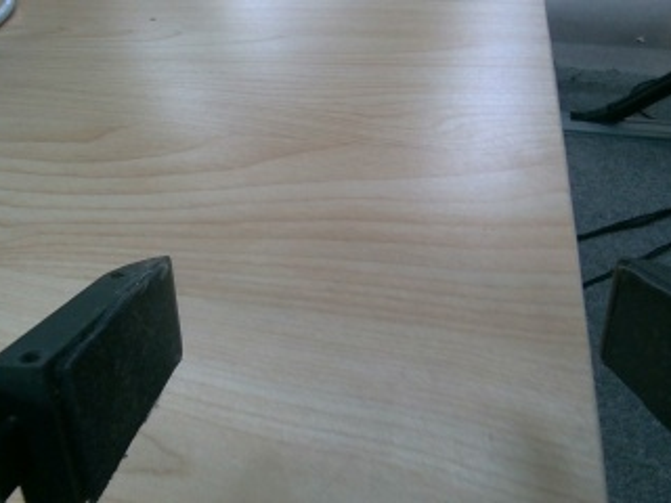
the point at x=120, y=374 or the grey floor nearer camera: the point at x=120, y=374
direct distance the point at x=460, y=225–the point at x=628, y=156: 118.1 centimeters
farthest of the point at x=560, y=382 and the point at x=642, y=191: the point at x=642, y=191
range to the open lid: not found
